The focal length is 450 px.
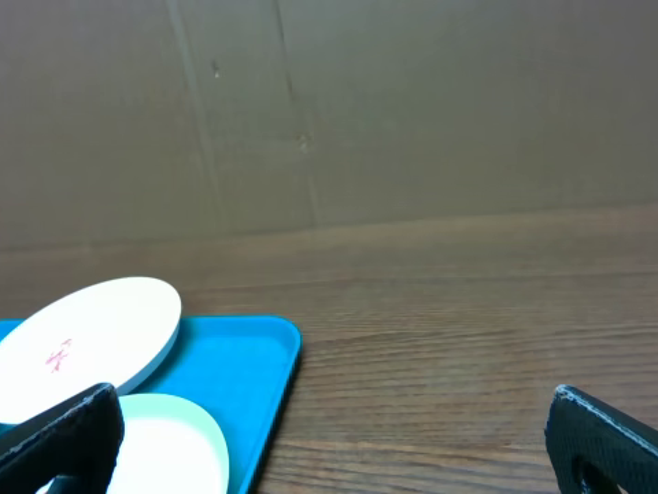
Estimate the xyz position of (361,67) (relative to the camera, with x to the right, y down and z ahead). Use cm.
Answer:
(4.0, -22.0, 54.4)

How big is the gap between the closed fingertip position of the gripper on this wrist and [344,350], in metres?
0.30

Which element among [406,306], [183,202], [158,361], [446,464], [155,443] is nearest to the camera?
[446,464]

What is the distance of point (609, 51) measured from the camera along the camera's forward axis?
18.95 inches

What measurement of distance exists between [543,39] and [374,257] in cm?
30.9

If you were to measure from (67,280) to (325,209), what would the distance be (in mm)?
376

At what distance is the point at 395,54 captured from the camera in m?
0.53

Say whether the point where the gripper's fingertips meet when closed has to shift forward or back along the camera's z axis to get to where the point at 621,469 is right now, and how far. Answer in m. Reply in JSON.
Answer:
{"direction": "back", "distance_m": 0.024}

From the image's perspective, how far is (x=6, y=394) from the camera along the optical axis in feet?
1.25

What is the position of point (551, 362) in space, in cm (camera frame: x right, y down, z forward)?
(17.0, 8.8, 33.6)

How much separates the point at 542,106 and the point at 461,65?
107 mm

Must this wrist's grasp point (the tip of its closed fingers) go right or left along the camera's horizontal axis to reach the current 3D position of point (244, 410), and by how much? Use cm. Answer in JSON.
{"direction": "left", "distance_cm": 6.5}

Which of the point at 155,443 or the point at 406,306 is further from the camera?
the point at 406,306

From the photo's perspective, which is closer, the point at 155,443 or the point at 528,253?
the point at 155,443

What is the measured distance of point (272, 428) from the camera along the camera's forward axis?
323mm

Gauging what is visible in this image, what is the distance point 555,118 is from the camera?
523 millimetres

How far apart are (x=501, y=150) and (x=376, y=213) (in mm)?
181

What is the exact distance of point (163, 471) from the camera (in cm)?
29.8

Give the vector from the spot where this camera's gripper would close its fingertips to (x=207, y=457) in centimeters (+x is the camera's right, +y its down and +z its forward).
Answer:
(-8.2, 10.7, 20.5)

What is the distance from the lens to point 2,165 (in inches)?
28.26

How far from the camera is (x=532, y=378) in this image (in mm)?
327

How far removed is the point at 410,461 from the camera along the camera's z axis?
282 millimetres

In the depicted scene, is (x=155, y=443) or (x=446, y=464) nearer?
(x=446, y=464)

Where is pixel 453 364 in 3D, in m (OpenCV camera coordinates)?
(0.099, 0.093, 0.353)

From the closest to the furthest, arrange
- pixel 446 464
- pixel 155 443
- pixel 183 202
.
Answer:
pixel 446 464
pixel 155 443
pixel 183 202

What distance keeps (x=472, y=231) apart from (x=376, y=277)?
149mm

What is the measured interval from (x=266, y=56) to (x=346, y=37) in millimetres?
104
